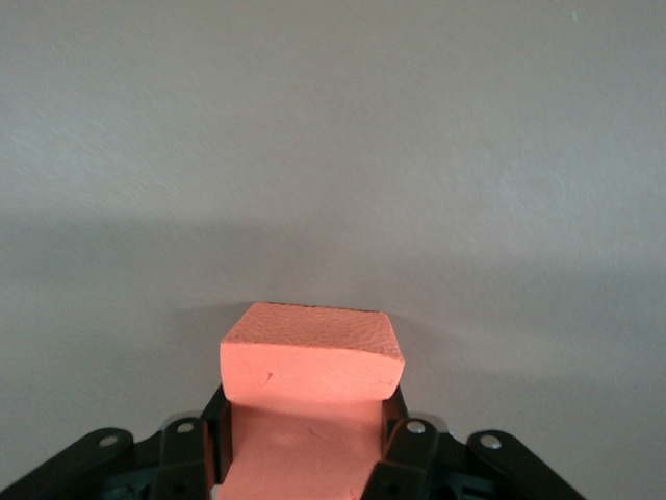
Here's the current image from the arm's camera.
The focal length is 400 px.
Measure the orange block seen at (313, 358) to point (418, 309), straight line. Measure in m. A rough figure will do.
About 0.07 m

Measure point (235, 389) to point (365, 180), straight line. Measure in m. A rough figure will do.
About 0.10 m

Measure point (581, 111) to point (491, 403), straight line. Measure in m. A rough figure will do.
About 0.14 m

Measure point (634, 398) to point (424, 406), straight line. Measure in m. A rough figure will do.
About 0.10 m

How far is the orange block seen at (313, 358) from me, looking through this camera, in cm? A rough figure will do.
About 13 cm

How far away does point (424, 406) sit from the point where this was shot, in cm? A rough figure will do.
About 19 cm

